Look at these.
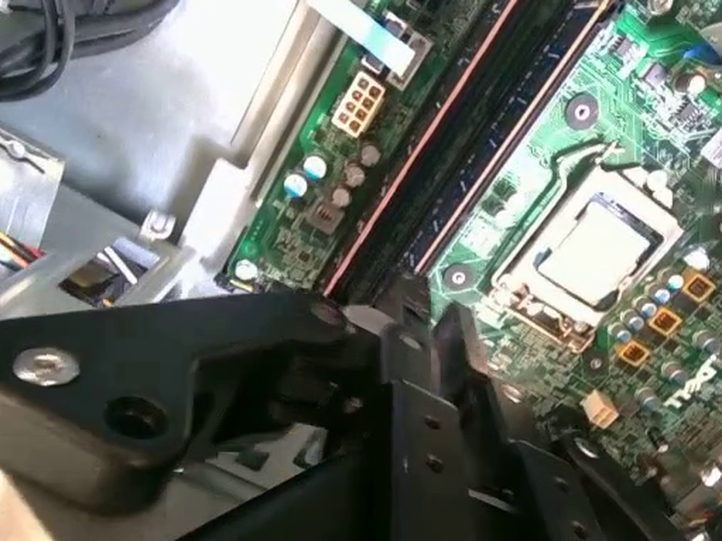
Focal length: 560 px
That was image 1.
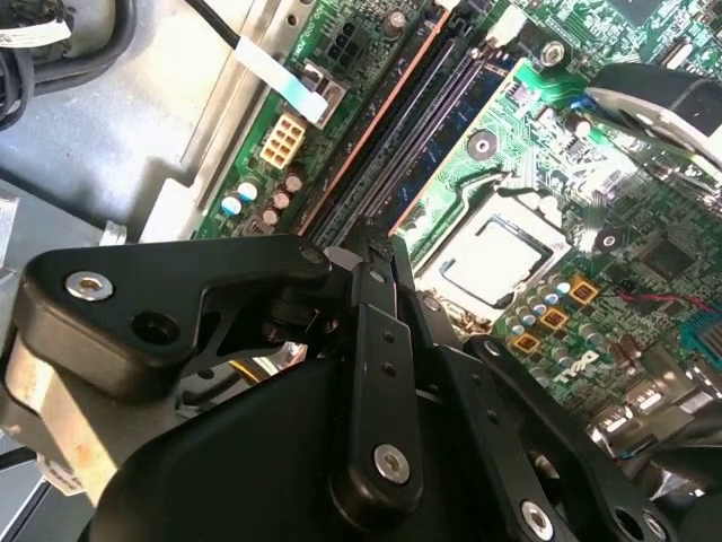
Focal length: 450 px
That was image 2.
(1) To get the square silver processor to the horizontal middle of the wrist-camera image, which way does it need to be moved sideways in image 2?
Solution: Left.
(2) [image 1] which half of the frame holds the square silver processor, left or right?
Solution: Right.
